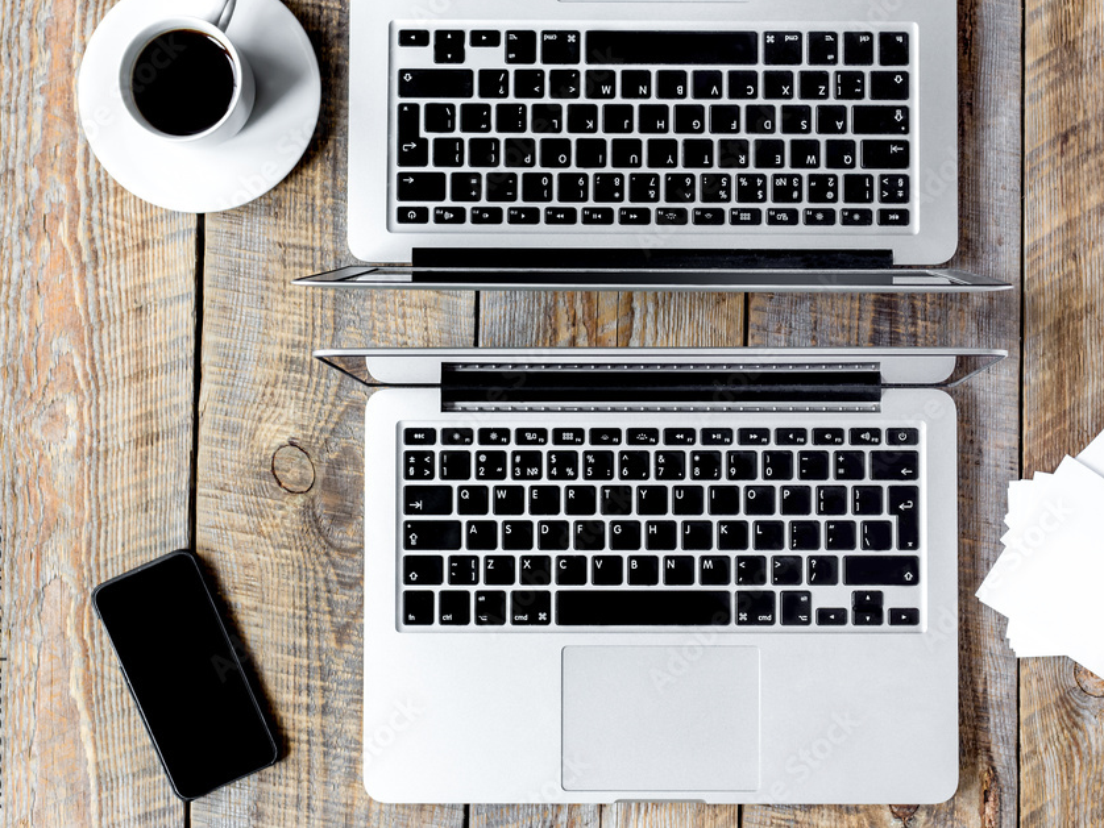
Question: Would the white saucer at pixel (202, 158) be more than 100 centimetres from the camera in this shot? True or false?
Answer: False.

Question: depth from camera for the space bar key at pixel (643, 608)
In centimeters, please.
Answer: The z-distance from the camera to the space bar key at pixel (643, 608) is 59.5 centimetres.

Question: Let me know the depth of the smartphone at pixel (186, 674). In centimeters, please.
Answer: From the lens, the smartphone at pixel (186, 674) is about 61.1 centimetres away.

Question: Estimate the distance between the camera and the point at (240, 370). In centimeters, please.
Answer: The point at (240, 370) lies at roughly 62.5 centimetres from the camera.

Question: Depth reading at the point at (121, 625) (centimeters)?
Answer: Along the camera's viewing axis, the point at (121, 625) is 61.4 centimetres out.

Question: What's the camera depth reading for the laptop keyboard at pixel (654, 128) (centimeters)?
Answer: From where the picture was taken, the laptop keyboard at pixel (654, 128) is about 58.9 centimetres away.

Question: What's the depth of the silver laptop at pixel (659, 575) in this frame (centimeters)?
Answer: Looking through the camera, the silver laptop at pixel (659, 575) is about 59.5 centimetres away.

